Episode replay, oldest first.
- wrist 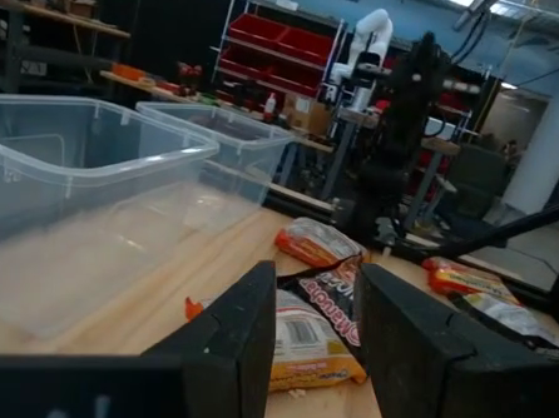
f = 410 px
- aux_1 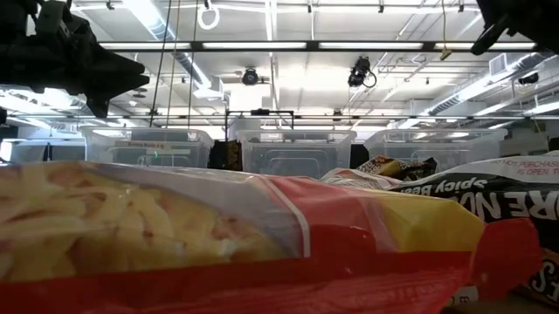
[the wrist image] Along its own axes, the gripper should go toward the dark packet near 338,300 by 4.5 centimeters to the right and 17.5 centimeters down.
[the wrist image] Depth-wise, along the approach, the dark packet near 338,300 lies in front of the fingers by 26.7 centimeters.
